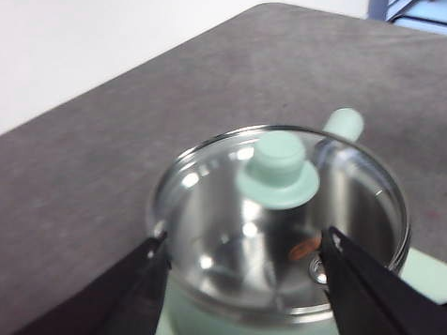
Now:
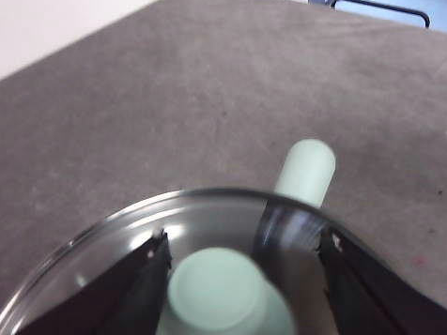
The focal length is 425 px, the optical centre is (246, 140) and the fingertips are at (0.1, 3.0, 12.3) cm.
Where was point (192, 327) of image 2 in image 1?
[266, 155]
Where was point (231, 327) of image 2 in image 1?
[287, 157]
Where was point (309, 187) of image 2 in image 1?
[344, 132]
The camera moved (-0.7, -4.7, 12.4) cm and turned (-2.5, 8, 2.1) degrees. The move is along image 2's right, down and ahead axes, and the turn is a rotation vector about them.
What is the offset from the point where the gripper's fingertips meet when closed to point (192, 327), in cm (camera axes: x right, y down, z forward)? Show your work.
Match in image 1: (266, 155)
Lens distortion: small
Corrected for the turn = (266, 155) rotated by (2.5, -8, -2.1) degrees = (207, 137)
Shift in y = 137 − 327 = -190 px
Pixels from centre = 137 − 140 = -3 px
Depth = (focal length × move down − pixels from centre × move ahead) / shift = (425 × (-4.7) − (-3) × 12.4) / (-190) = (-1997.5 − (-37.2)) / (-190) = -1960.3 / (-190) = 10.3 cm
Right of the camera = (x − centre x) × depth / focal length = (192 − 246) × 10.3 / 425 = -1.3 cm
Down from the camera = (y − centre y) × depth / focal length = (327 − 140) × 10.3 / 425 = 4.5 cm
From the fingertips = (right, down, depth) − fingertips = (-1.3, 4.5, 10.3) − (0.1, 3.0, 12.3) = (-1.4, 1.5, -2.0) cm
Between the fingers? yes
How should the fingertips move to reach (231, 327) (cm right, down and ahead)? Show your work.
Match in image 1: (287, 157)
Lens distortion: small
Corrected for the turn = (287, 157) rotated by (2.5, -8, -2.1) degrees = (228, 138)
Shift in y = 138 − 327 = -189 px
Pixels from centre = 138 − 140 = -2 px
Depth = (focal length × move down − pixels from centre × move ahead) / shift = (425 × (-4.7) − (-2) × 12.4) / (-189) = (-1997.5 − (-24.8)) / (-189) = -1972.7 / (-189) = 10.4 cm
Right of the camera = (x − centre x) × depth / focal length = (231 − 246) × 10.4 / 425 = -0.4 cm
Down from the camera = (y − centre y) × depth / focal length = (327 − 140) × 10.4 / 425 = 4.6 cm
From the fingertips = (right, down, depth) − fingertips = (-0.4, 4.6, 10.4) − (0.1, 3.0, 12.3) = (-0.5, 1.6, -1.9) cm
Between the fingers? yes
